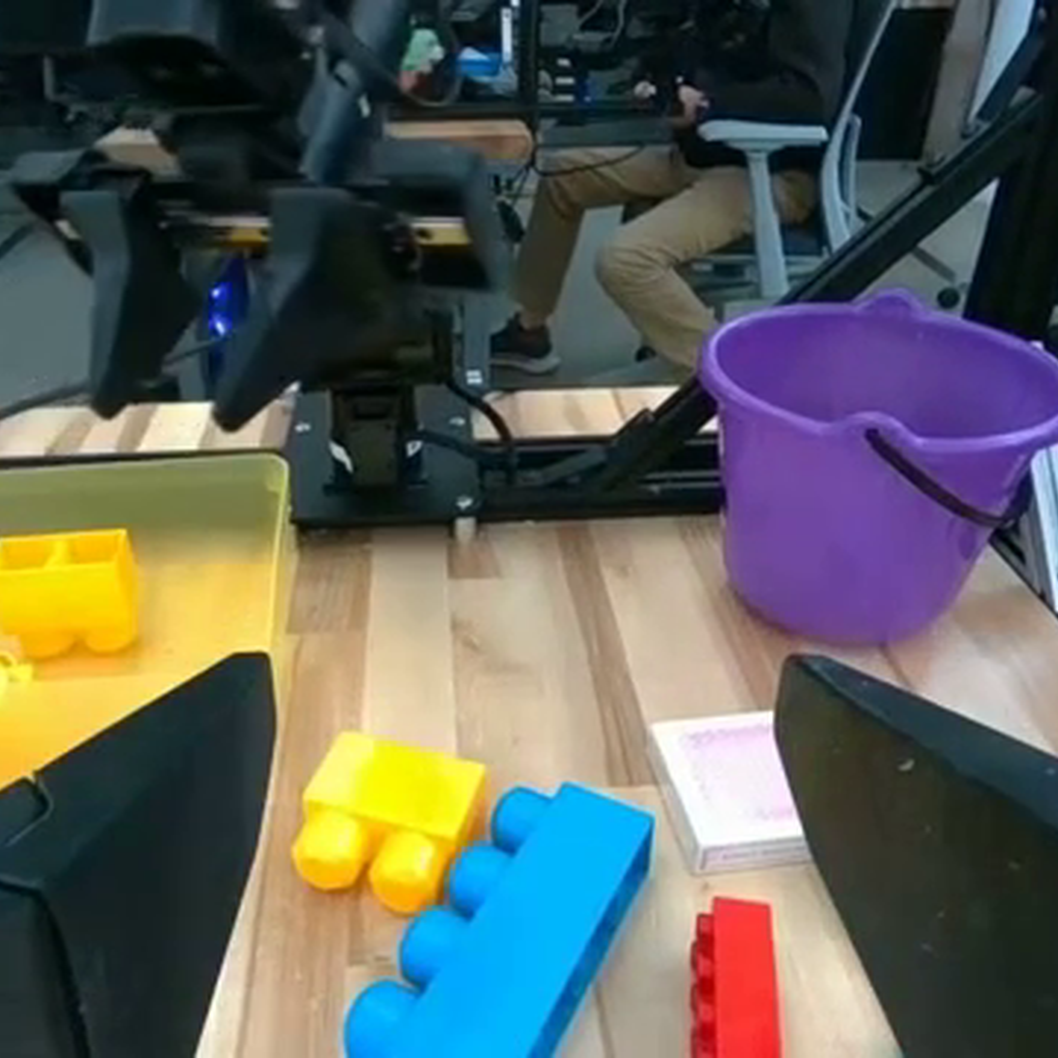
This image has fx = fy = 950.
A gripper closing on the yellow plastic building brick at column 395, row 794 needs an opening of about 2.5 in.
Looking through the camera, the yellow plastic building brick at column 395, row 794 is about 14.5 in away.
